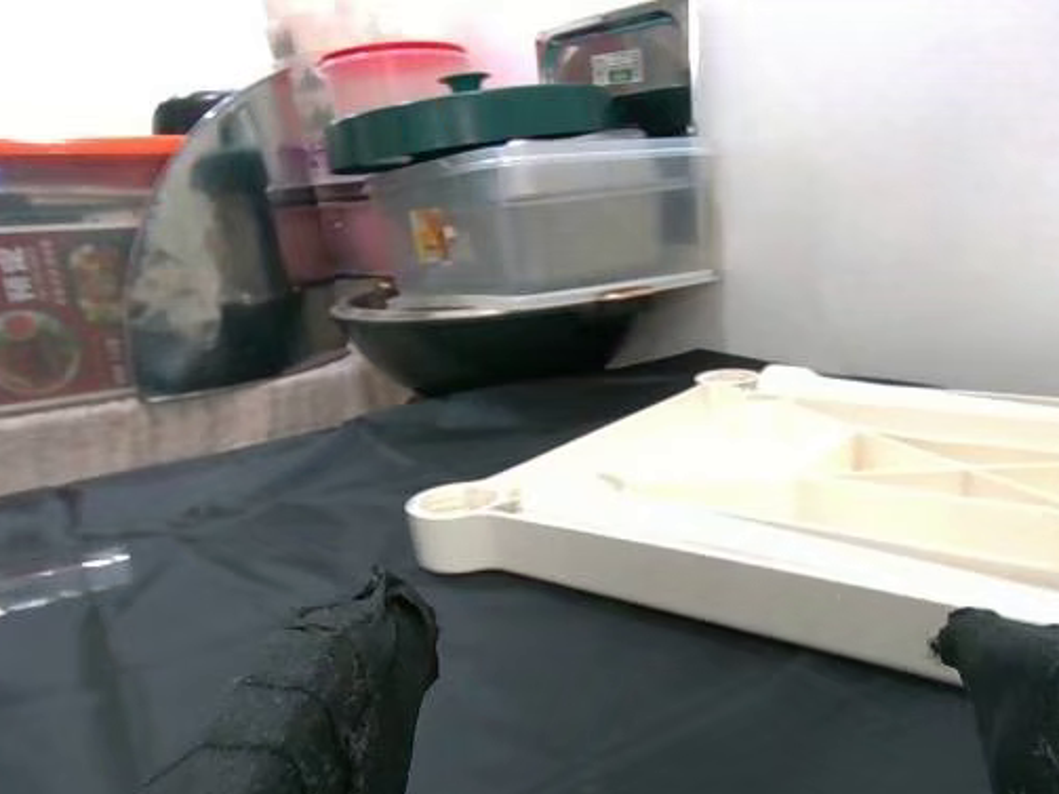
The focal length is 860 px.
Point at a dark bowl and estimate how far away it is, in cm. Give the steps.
Location: (434, 352)
Edge pixels: (349, 340), (617, 347)
Size in the image = √((617 - 349)² + (347 - 340)²) = 268 px
Physical size ≈ 28.2 cm
Depth = focal length × physical size / size in the image = 860 × 28.2 / 268 = 90.5 cm
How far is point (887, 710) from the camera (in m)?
0.341
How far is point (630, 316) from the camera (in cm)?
91.0
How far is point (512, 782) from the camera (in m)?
0.312
